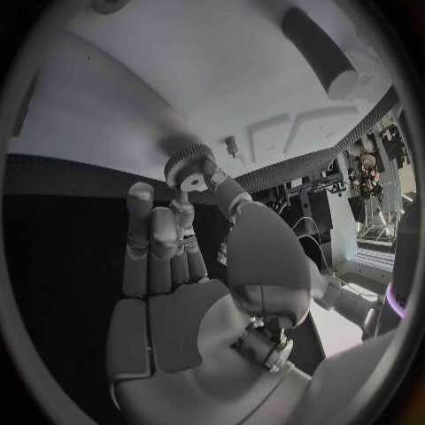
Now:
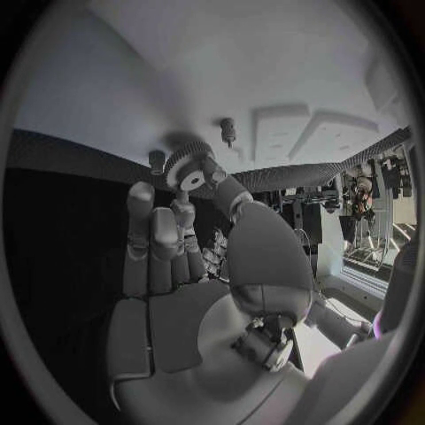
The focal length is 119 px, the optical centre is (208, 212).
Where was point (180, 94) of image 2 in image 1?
[195, 126]
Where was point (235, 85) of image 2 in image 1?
[233, 114]
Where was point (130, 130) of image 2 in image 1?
[156, 155]
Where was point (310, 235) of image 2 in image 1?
[318, 224]
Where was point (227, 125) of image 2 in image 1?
[230, 142]
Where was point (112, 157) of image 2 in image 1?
[137, 177]
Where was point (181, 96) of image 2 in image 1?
[196, 128]
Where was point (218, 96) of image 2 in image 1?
[222, 123]
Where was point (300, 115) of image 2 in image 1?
[284, 122]
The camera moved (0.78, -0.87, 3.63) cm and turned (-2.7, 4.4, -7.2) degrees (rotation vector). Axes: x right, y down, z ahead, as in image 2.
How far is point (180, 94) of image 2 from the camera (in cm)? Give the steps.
Match in image 1: (195, 126)
Lens distortion: too large to triangulate
Estimated depth ≈ 6.7 cm
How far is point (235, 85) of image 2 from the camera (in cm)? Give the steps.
Match in image 1: (233, 114)
Lens distortion: too large to triangulate
Estimated depth ≈ 6.2 cm
